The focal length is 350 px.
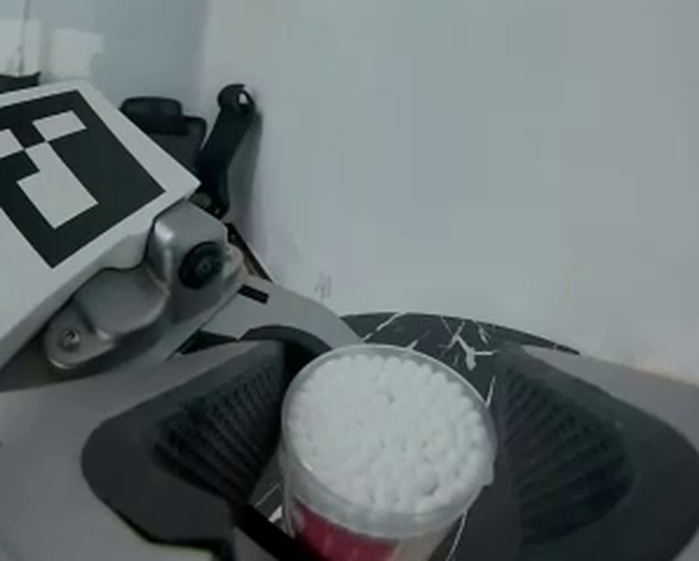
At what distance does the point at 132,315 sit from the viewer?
0.345 feet

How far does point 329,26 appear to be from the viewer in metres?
1.142

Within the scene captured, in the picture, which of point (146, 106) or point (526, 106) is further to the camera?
point (146, 106)

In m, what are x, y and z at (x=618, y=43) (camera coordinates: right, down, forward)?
(0.469, -0.375, 0.416)

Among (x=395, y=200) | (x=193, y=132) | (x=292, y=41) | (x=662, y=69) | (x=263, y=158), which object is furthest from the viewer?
(x=263, y=158)

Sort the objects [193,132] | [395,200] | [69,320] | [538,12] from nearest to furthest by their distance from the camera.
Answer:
1. [69,320]
2. [538,12]
3. [395,200]
4. [193,132]

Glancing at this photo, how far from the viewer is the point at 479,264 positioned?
814 mm

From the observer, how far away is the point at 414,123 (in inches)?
35.08

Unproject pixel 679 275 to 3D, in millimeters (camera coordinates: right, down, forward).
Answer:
(529, 31, 458)

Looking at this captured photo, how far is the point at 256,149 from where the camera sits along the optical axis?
1.953 meters

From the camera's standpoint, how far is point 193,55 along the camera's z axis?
6.153 feet

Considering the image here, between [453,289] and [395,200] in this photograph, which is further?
[395,200]

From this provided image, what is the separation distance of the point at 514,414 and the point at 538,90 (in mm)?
710

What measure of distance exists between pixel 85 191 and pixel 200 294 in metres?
0.054

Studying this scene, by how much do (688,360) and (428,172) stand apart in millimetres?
706

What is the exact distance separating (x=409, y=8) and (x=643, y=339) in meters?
0.993

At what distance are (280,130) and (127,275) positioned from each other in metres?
1.738

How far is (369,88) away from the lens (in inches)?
40.01

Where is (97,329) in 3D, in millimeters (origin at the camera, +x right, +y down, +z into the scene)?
(-73, 18, 97)

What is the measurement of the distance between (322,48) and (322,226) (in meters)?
0.736

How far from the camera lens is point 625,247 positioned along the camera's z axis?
52.4 centimetres

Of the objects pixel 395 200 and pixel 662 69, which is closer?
pixel 662 69

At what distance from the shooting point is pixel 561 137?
1.854 feet
